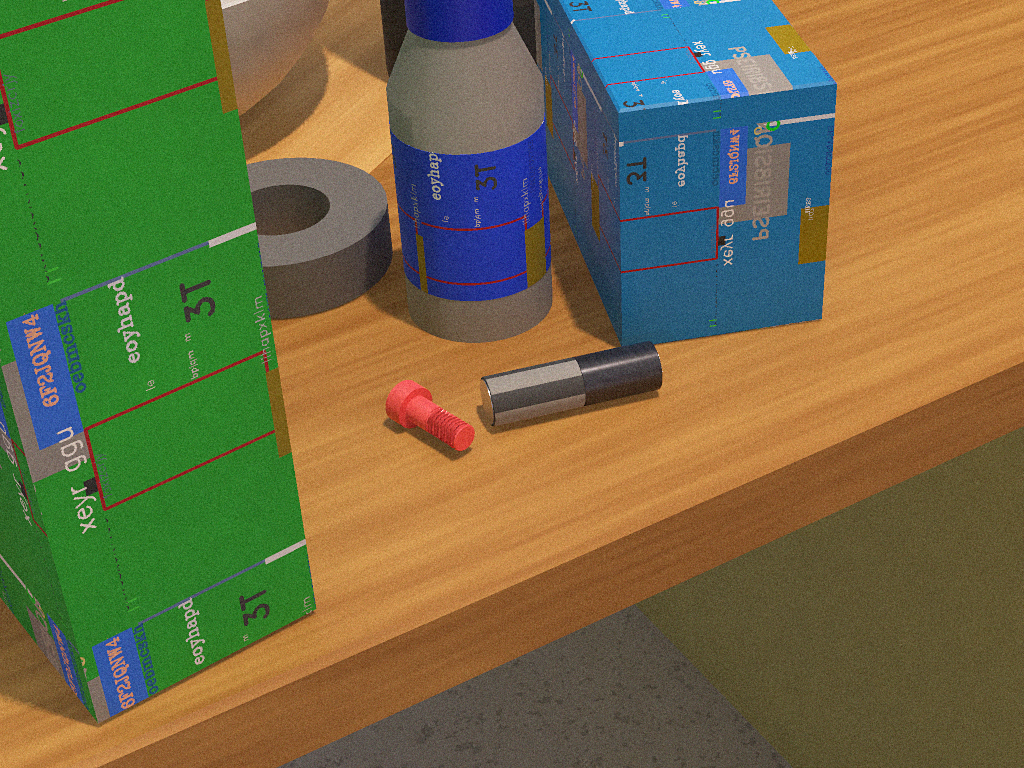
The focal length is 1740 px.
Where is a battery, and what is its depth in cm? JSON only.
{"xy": [571, 383], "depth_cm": 48.5}
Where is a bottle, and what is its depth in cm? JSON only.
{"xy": [470, 172], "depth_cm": 48.9}
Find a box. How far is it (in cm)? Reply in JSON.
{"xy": [689, 160], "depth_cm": 48.3}
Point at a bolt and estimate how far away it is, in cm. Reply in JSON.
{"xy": [427, 415], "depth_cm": 48.0}
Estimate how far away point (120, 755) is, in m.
0.398
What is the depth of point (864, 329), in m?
0.519
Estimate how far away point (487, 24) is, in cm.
47.4
